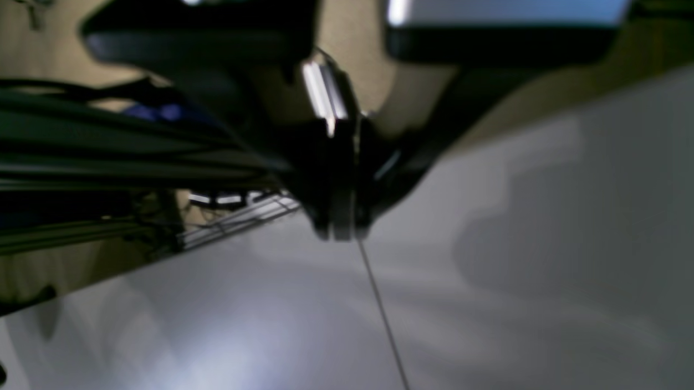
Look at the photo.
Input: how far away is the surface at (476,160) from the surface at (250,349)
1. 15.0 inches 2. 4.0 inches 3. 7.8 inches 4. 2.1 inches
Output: 3
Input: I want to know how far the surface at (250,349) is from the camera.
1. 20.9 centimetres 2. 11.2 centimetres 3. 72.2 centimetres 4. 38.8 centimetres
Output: 1
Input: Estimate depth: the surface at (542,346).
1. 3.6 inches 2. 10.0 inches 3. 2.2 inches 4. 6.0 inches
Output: 4
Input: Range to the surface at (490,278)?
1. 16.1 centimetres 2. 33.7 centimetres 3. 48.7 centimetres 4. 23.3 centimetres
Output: 1
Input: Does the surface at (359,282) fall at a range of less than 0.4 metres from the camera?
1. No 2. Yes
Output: 2
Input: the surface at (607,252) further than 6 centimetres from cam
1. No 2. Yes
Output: 2
